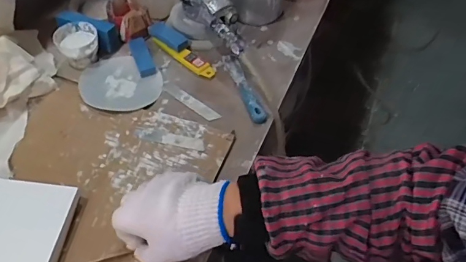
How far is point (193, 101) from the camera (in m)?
0.583
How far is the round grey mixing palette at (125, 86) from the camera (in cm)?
59.5
